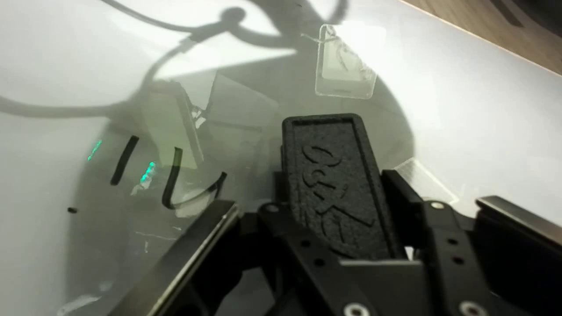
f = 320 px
- the point at x=484, y=202 observed depth: 0.122 metres
- real distance the point at x=166, y=260 to the point at x=484, y=202: 0.115 metres
- which farther the point at x=336, y=147 or the point at x=388, y=303: The point at x=336, y=147
- camera range to the point at x=356, y=207: 0.147 metres
- the point at x=332, y=277 distance from lens: 0.080 metres
